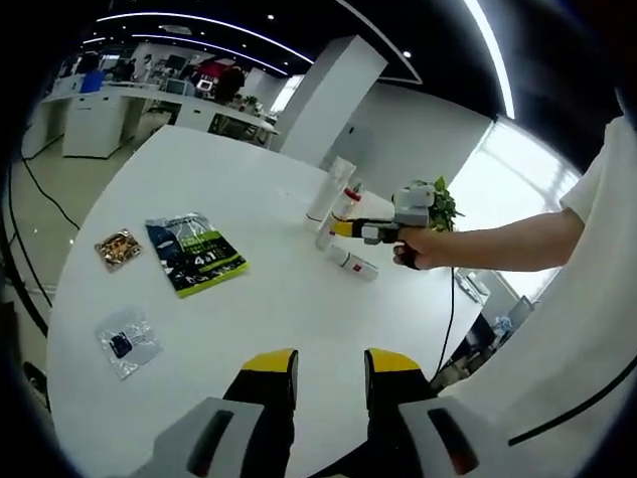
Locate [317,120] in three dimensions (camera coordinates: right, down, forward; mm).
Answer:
(-30, -1605, 2552)

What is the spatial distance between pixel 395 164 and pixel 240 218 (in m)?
2.928

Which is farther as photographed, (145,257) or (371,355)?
(145,257)

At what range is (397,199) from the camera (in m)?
0.360

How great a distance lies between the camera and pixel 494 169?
5.928 ft

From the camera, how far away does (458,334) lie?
46.3 centimetres

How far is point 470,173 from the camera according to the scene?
2050mm

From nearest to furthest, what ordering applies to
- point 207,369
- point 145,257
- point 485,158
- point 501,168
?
point 207,369 → point 145,257 → point 501,168 → point 485,158

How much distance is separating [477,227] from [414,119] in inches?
73.54

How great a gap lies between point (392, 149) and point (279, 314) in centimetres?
320.3

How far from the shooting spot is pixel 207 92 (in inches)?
128.91

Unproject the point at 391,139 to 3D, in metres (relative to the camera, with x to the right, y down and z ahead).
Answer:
(1.108, -1.558, 2.892)

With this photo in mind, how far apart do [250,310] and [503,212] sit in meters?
2.661

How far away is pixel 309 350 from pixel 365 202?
1.007 metres

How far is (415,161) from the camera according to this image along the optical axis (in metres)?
2.604

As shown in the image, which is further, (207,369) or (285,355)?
(207,369)

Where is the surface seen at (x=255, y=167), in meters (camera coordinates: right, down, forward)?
(-0.226, -0.256, 0.705)

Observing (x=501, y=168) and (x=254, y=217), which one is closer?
(x=254, y=217)

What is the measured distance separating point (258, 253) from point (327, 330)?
0.169 m

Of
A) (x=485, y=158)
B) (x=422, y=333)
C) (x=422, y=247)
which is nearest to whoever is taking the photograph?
(x=422, y=247)

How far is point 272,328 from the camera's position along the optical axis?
9.51 inches

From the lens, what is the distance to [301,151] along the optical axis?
278.6 centimetres

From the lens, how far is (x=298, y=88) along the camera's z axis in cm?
255.2
